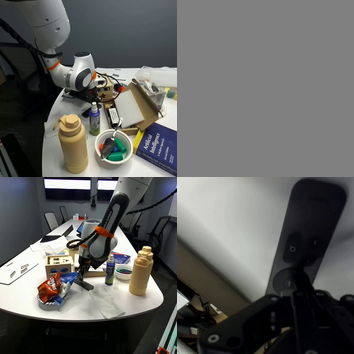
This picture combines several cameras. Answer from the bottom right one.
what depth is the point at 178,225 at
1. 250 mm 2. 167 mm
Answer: 2.
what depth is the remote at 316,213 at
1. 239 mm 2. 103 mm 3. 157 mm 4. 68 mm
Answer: 3.
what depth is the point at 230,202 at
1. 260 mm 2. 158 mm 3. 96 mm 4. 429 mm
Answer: 2.
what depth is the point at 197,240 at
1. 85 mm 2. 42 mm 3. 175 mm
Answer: 3.
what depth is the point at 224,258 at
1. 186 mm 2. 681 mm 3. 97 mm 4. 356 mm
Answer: 1.
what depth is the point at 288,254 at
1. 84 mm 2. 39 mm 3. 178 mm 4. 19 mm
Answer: 3.
